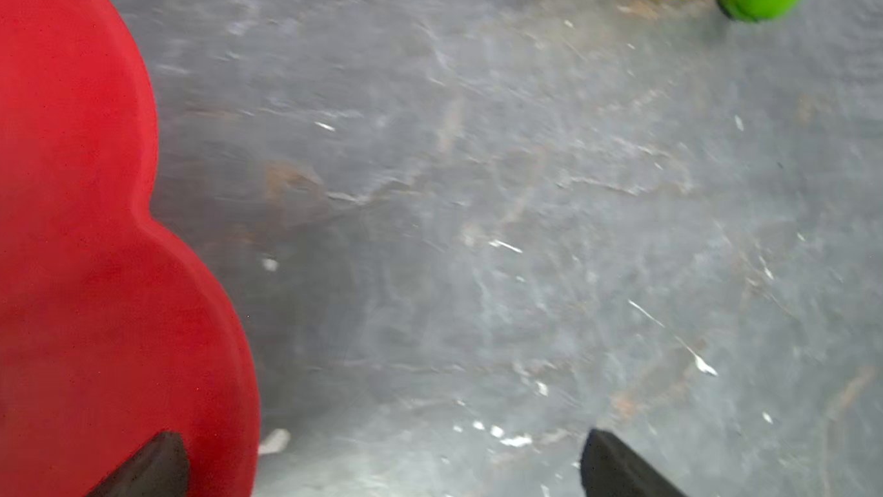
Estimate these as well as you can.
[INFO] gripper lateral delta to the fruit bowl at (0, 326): 3.8 in to the left
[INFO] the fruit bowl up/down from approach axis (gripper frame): 0.5 in up
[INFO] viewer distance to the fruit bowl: 4.3 in
